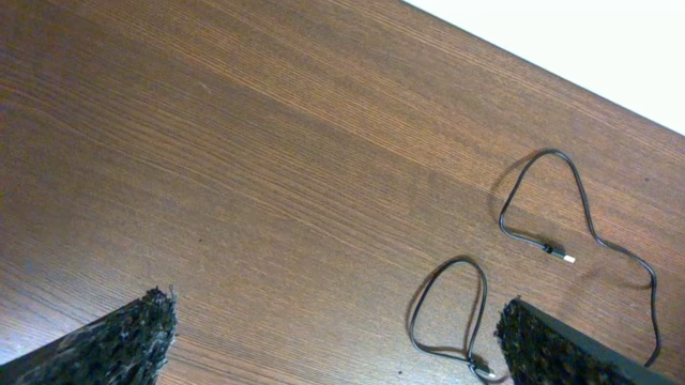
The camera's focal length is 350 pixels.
Tell me the distance between the camera and pixel (442,276). No need to be exact. Reply in plain English.

From the lens, pixel (442,276) is about 14 inches away.

Quick sanity check: pixel (350,37) more than 29 inches out from the camera? (Y/N)

N

Need depth of pixel (75,263) from the camera. No need to be exact. Reply in plain English.

The depth at pixel (75,263) is 13 inches.

Give the 3D distance separating pixel (442,276) and pixel (75,263). No need to be exact. Reply in plain English.

The direct distance between pixel (442,276) and pixel (75,263) works out to 14 inches.

Find the real distance, not the image one, between pixel (239,129) and pixel (350,37). No need to be exact. Reply in plain English.

The vector from pixel (239,129) to pixel (350,37) has a length of 6 inches.

Pixel (178,188): more than 6 inches from the lens or not? (Y/N)

Y

